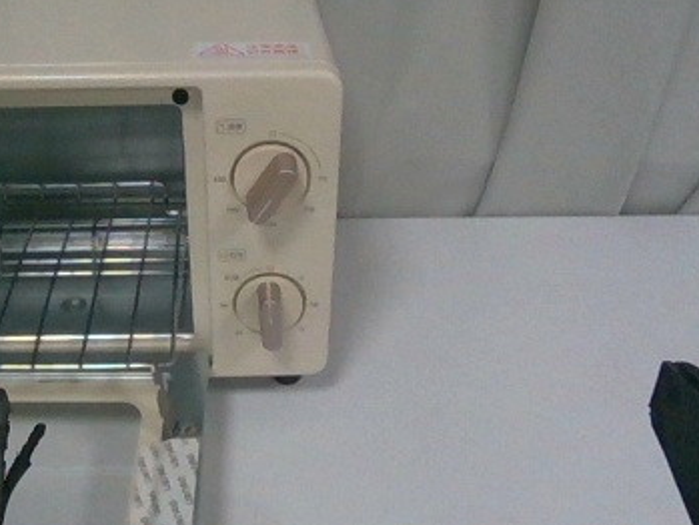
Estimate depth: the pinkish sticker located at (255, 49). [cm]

Approximately 36.6 cm.

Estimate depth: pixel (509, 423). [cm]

Approximately 45.7 cm.

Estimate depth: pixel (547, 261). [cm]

Approximately 59.2 cm.

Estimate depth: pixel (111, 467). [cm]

Approximately 39.9 cm.

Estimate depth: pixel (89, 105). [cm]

Approximately 34.6 cm.

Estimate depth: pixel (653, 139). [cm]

Approximately 62.0 cm.

